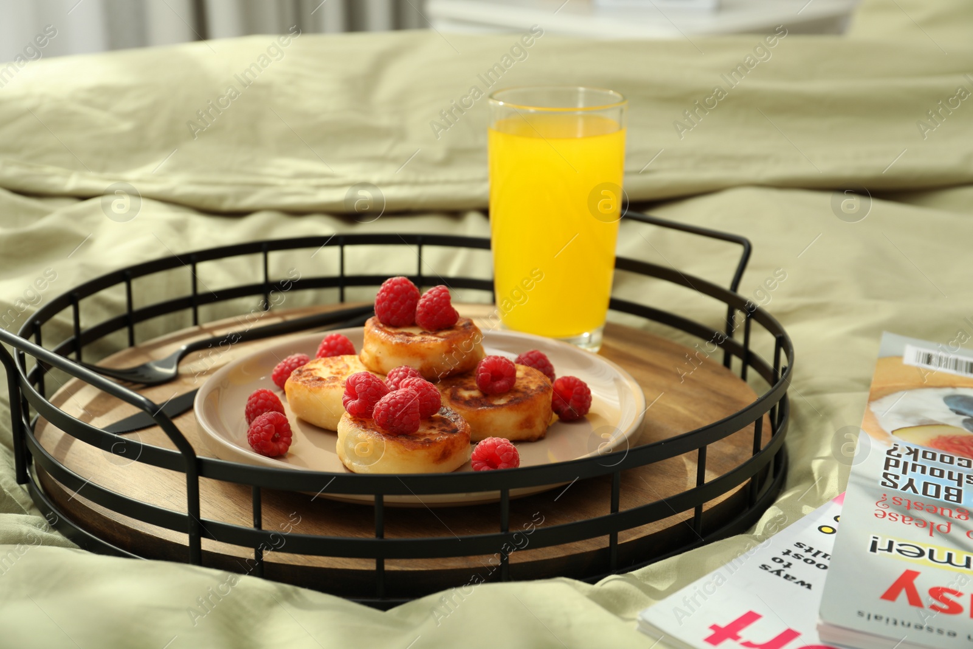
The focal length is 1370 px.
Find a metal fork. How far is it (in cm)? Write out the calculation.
Location: (251, 334)
Edges: (85, 366), (371, 308)
Size in pixels = √((371 - 85)² + (366 - 308)²) = 292 px
Physical size ≈ 16.3 cm
Distance from the camera = focal length × physical size / size in pixels = 1370 × 16.3 / 292 = 76.5 cm
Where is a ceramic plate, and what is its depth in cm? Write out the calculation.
Location: (323, 444)
Edges: (199, 416), (642, 409)
Size in pixels = √((642 - 199)² + (416 - 409)²) = 443 px
Physical size ≈ 21.8 cm
Distance from the camera = focal length × physical size / size in pixels = 1370 × 21.8 / 443 = 67.4 cm
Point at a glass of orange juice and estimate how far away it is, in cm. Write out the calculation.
Location: (554, 206)
Edges: (554, 337), (557, 86)
Size in pixels = √((557 - 554)² + (337 - 86)²) = 251 px
Physical size ≈ 14.6 cm
Distance from the camera = focal length × physical size / size in pixels = 1370 × 14.6 / 251 = 79.7 cm
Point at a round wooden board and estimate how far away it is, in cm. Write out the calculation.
Location: (450, 520)
Edges: (48, 486), (766, 439)
Size in pixels = √((766 - 48)² + (486 - 439)²) = 720 px
Physical size ≈ 32.2 cm
Distance from the camera = focal length × physical size / size in pixels = 1370 × 32.2 / 720 = 61.3 cm
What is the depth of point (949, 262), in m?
0.887
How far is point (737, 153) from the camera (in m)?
0.989
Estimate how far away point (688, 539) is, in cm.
61.1
